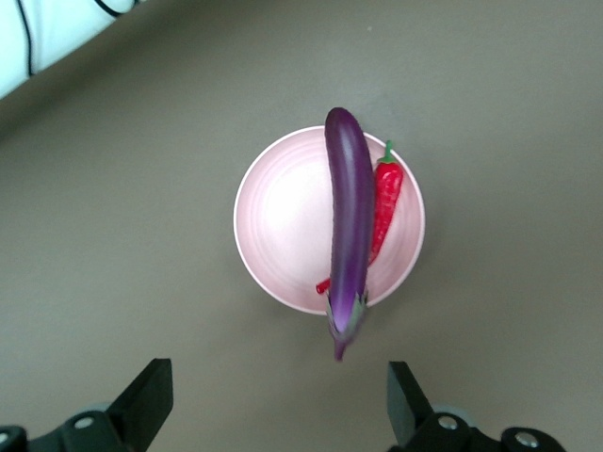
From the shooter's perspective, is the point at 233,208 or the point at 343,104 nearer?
the point at 343,104

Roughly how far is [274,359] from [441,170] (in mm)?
282

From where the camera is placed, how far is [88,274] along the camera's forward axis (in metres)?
0.433

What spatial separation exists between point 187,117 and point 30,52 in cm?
15.9

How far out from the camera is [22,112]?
413 millimetres

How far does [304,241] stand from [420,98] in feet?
0.619

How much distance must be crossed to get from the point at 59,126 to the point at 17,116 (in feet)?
0.172

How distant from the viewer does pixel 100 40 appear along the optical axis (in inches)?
15.51

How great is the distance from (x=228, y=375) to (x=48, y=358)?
23.4 centimetres

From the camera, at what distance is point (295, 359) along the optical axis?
16.79 inches

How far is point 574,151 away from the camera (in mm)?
360

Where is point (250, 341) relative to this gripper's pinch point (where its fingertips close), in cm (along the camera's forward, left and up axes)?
(26.4, 5.3, -6.8)

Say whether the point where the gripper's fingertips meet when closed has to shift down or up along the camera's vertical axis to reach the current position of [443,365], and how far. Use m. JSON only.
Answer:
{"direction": "down", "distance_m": 0.091}

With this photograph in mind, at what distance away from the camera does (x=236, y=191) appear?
15.69 inches

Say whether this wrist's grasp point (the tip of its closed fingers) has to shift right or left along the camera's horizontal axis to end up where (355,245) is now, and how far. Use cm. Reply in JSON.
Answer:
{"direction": "right", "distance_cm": 5.7}

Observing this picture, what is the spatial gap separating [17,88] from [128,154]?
0.150 meters

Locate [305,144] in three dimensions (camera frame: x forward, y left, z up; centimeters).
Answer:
(37.8, -0.1, 8.8)

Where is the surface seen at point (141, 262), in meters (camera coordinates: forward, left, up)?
(0.424, 0.189, -0.038)

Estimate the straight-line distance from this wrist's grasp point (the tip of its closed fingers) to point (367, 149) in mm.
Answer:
231

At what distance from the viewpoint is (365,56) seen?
1.198 feet

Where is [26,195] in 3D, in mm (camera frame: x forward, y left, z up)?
(424, 326, 41)

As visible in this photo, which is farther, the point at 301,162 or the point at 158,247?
the point at 158,247

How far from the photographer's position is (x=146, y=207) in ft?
1.353

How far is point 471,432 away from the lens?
3.96 inches

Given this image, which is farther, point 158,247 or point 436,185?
point 158,247
